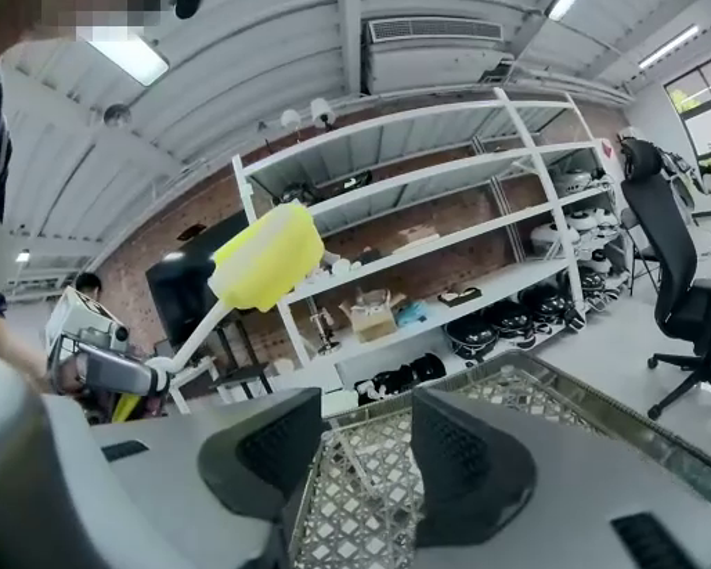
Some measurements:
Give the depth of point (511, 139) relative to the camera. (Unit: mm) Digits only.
1618

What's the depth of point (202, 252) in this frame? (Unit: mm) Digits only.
1335

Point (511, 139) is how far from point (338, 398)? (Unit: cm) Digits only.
282.5

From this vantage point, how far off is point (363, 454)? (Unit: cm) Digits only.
37.1

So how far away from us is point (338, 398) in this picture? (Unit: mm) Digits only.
1099

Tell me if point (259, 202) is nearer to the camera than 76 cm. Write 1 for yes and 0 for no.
0

